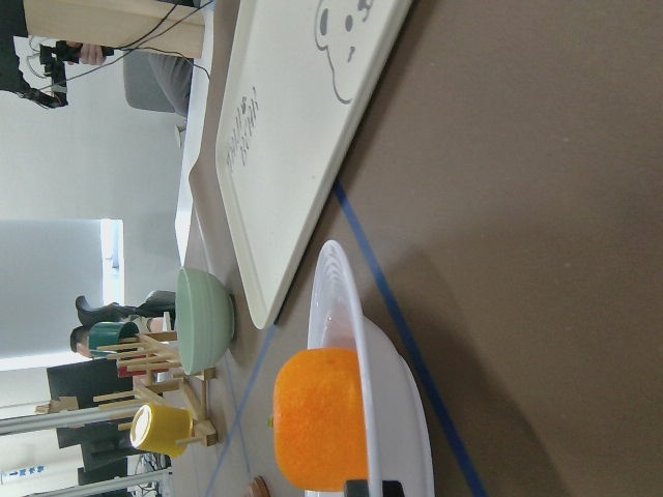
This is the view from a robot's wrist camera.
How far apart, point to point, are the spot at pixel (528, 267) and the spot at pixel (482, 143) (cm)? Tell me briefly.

Somewhere around 5.7 cm.

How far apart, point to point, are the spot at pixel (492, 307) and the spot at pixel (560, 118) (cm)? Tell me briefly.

Somewhere around 7.8 cm.

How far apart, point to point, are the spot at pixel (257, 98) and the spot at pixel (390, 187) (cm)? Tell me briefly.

Somewhere around 25.9 cm.

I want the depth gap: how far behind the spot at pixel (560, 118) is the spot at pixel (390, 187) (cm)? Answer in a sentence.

My estimate is 10.0 cm.

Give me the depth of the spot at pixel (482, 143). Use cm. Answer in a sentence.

The spot at pixel (482, 143) sits about 20.1 cm away.

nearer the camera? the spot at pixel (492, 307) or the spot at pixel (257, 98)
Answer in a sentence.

The spot at pixel (492, 307) is closer.

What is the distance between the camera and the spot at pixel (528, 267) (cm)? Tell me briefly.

About 18.1 cm.

